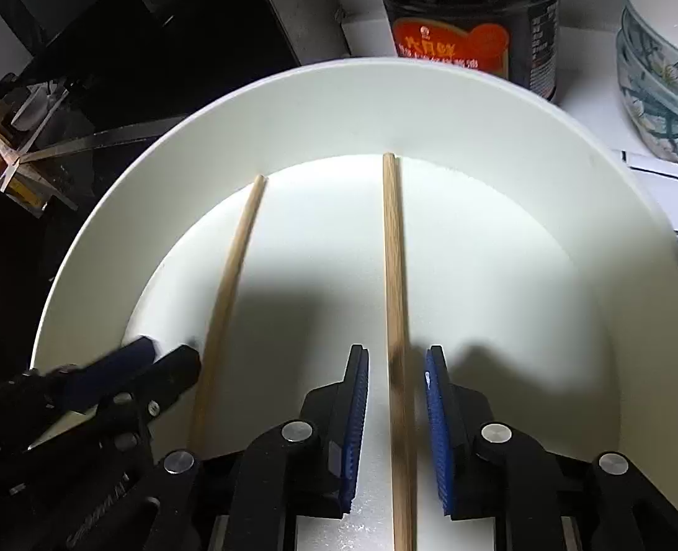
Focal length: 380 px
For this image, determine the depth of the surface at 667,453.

Approximately 7.3 cm.

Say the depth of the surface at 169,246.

Approximately 22.5 cm.

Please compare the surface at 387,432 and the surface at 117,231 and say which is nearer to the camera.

The surface at 387,432.

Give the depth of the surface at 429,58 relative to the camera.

Approximately 16.8 cm.

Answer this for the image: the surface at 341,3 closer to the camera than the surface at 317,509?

No.

